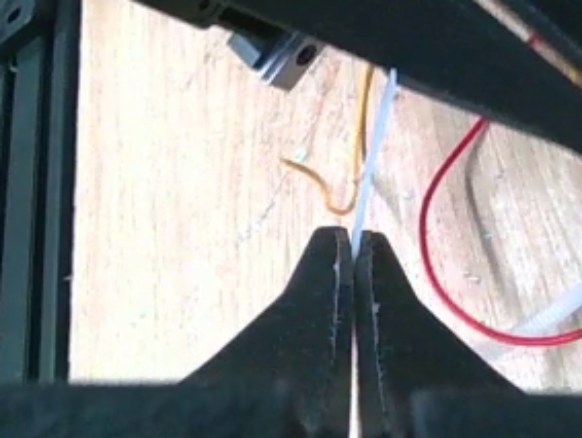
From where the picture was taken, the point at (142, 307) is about 11.3 in away.
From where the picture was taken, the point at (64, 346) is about 12.3 in away.
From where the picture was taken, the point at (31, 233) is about 13.5 in away.
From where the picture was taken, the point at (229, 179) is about 10.7 in away.
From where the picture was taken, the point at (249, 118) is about 10.7 in away.
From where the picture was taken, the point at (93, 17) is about 14.1 in away.
